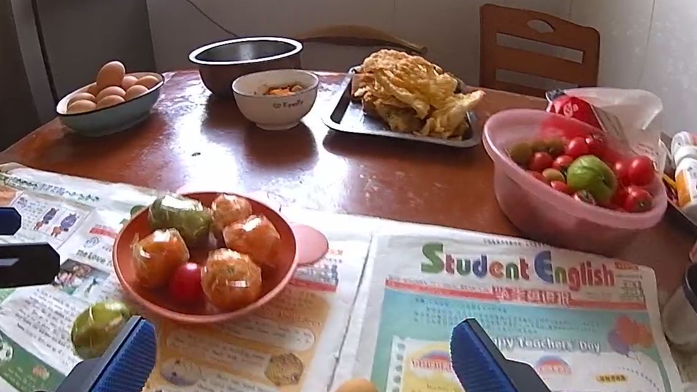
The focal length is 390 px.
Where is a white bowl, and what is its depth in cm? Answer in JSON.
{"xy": [267, 110], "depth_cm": 46.7}
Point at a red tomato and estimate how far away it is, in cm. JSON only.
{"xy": [186, 281], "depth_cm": 26.1}
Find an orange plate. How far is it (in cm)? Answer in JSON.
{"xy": [158, 302], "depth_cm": 26.3}
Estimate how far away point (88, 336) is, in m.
0.210
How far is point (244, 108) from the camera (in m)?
0.483
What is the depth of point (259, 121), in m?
0.491
